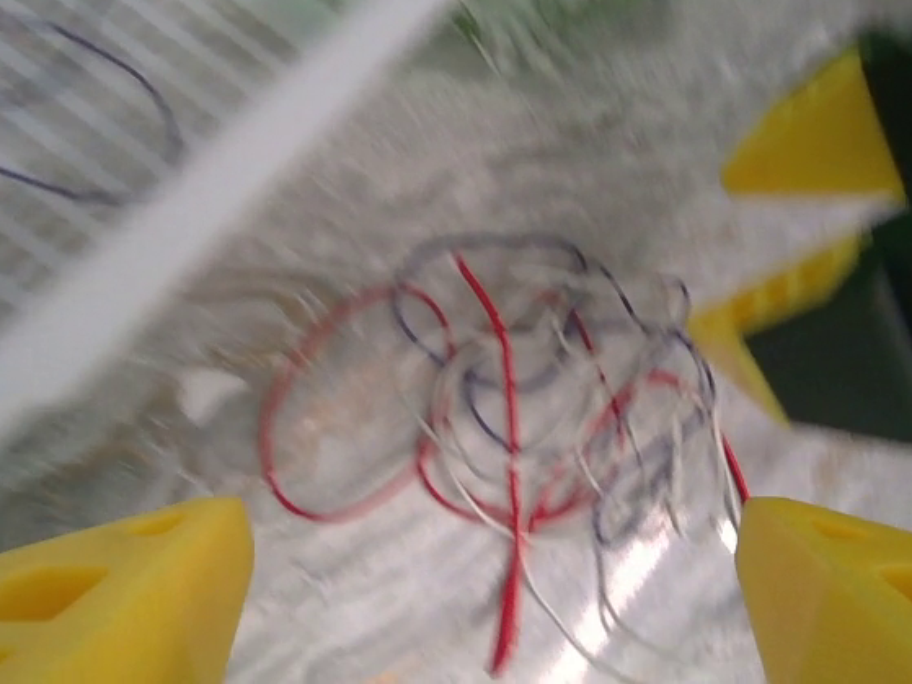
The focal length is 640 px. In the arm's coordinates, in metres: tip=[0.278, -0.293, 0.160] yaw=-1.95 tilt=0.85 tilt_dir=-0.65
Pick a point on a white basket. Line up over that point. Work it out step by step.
White basket: pixel (271, 7)
Spot straight below the gripper: (374, 535)
Offset right in the picture ≈ -0.057 m
Offset up in the picture ≈ 0.205 m
Picture right, in the arm's axes = (cos(yaw), sin(yaw)) = (cos(-1.95), sin(-1.95)) = (-0.370, -0.929)
Picture up, in the arm's axes = (-sin(yaw), cos(yaw)) = (0.929, -0.370)
Move = offset right × picture right + offset up × picture up = -0.057 × (-0.370, -0.929) + 0.205 × (0.929, -0.370) = (0.212, -0.023) m
New position = tip + move = (0.278, -0.293) + (0.212, -0.023) = (0.490, -0.316) m
Distance to move = √(0.212² + (-0.023)²) = 0.213 m
Lined up before the move (within 0.02 m)? 0.213 ≥ 0.02, so no
